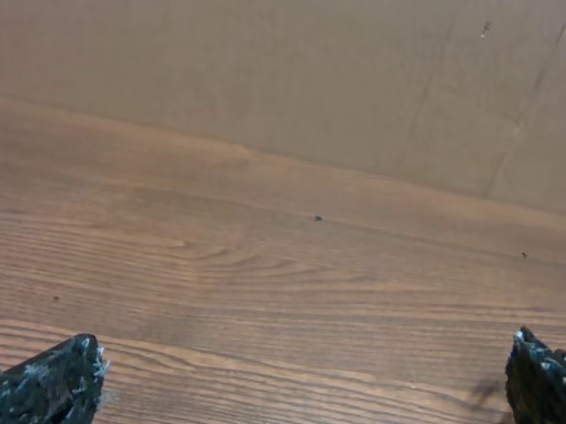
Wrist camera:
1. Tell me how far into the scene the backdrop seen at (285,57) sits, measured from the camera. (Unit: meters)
0.553
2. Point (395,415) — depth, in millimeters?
277
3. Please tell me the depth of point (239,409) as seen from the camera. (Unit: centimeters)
26.3
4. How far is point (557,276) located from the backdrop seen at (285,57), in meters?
0.431
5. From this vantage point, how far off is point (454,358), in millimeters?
329
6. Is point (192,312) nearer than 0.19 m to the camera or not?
no
